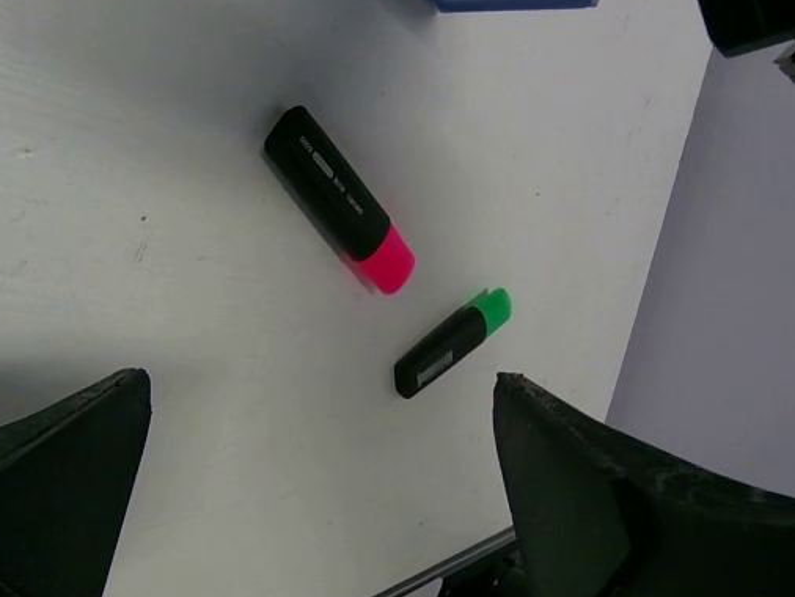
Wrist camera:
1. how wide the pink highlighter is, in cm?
~2.6 centimetres
